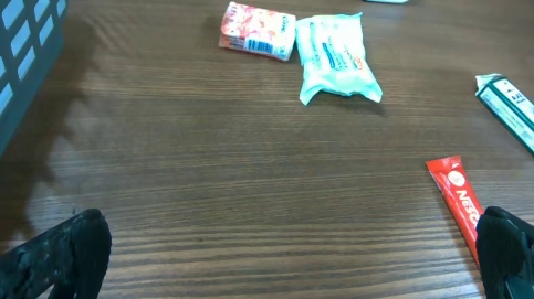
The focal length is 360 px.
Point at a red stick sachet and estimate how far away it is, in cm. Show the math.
Position in the image: (445, 168)
Opposite edges: (452, 212), (477, 200)
Span in the image = √((477 - 452)² + (212 - 200)²) = 28 px
Real span ≈ 2.5 cm
Depth = focal length · real span / span in the image = 360 · 2.5 / 28 = 32.1 cm
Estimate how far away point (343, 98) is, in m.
0.36
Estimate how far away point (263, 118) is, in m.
0.33
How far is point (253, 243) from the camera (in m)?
0.25
